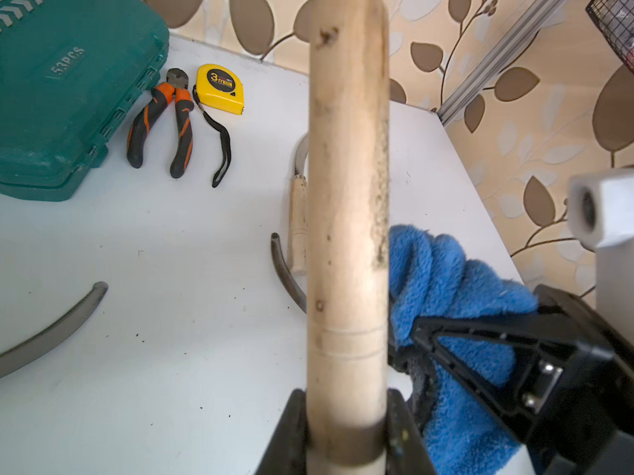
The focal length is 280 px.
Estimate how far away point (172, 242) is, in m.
0.28
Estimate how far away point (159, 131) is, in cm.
31.8
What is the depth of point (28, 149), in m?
0.20
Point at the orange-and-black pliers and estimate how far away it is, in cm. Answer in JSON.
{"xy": [172, 90], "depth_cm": 33.1}
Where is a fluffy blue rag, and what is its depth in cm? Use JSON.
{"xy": [439, 285], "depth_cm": 14.8}
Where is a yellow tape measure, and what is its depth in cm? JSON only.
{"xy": [219, 87], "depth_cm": 35.8}
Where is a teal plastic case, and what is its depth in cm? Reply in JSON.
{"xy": [53, 64], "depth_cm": 23.6}
